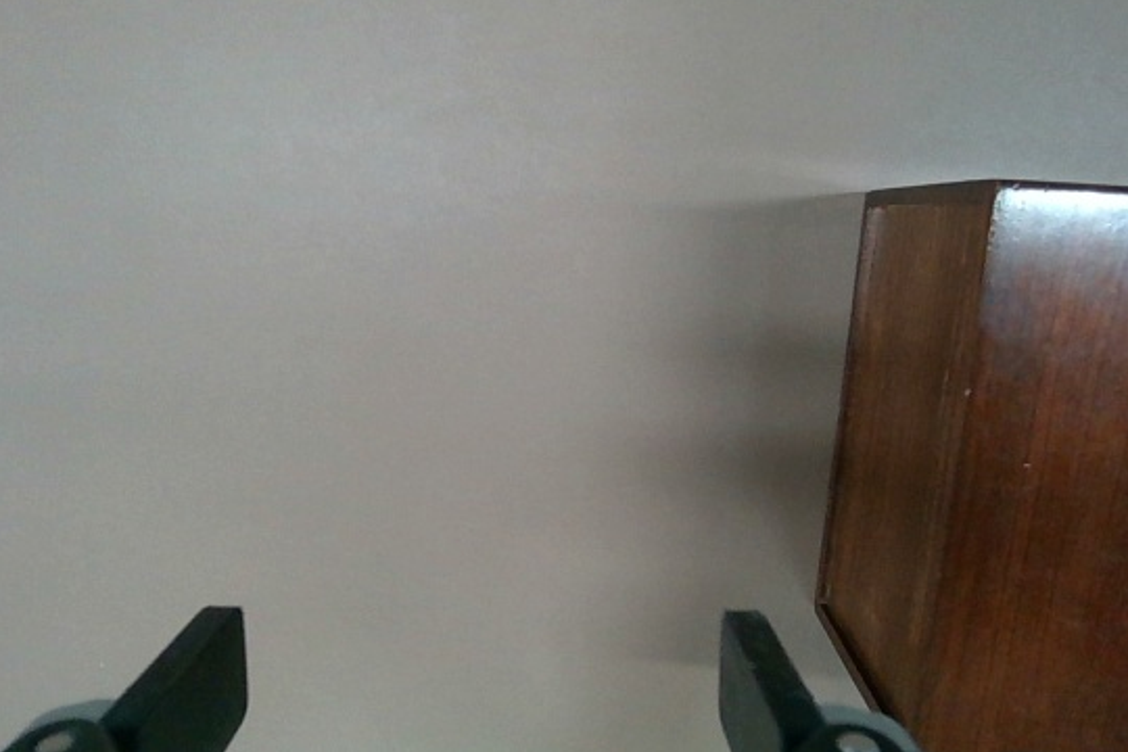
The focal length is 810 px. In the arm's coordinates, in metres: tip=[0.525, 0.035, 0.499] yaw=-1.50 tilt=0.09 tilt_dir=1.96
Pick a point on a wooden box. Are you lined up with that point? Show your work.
Wooden box: at (1007, 573)
Going straight down, the gripper lands at: (573, 351)
Offset right in the image: about 0.249 m
Offset up in the image: about -0.101 m
Image right, in the arm's axes = (cos(yaw), sin(yaw)) = (cos(-1.50), sin(-1.50)) = (0.071, -0.997)
Image up, in the arm's axes = (-sin(yaw), cos(yaw)) = (0.997, 0.071)
Move = offset right * image right + offset up * image up = 0.249 * (0.071, -0.997) + (-0.101) * (0.997, 0.071) = (-0.083, -0.255) m
Target = tip + move = (0.525, 0.035) + (-0.083, -0.255) = (0.442, -0.220) m
Distance to move = sqrt((-0.083)^2 + (-0.255)^2) = 0.268 m
Lined up (within 0.02 m)? 0.268 >= 0.02, so no
